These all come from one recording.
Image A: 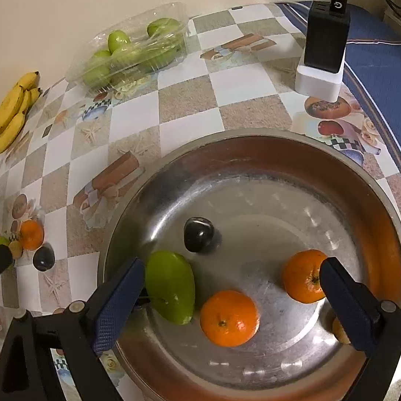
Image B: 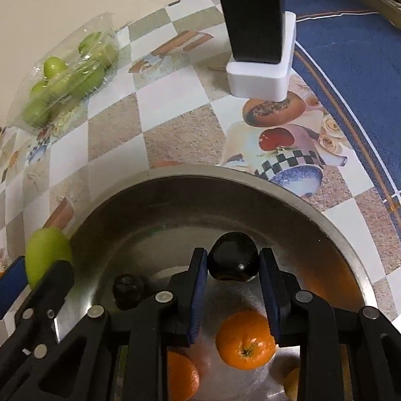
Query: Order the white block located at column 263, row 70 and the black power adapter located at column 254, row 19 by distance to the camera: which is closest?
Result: The black power adapter
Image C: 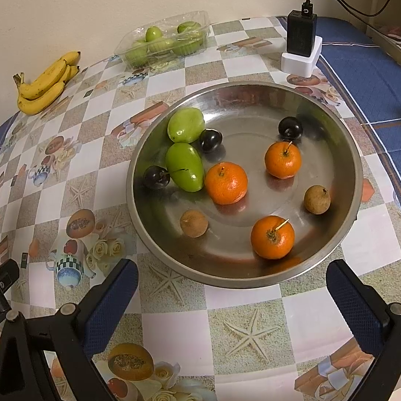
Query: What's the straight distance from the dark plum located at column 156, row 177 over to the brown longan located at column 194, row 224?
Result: 6.1 cm
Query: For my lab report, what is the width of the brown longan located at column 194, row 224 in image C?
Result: 2.5 cm
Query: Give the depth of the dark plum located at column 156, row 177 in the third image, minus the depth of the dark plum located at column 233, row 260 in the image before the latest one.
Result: 10.4 cm
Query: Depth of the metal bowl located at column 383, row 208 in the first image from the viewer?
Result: 13.5 cm
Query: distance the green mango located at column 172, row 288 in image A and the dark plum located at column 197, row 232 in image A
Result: 4.4 cm
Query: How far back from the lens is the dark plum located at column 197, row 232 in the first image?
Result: 16.0 cm
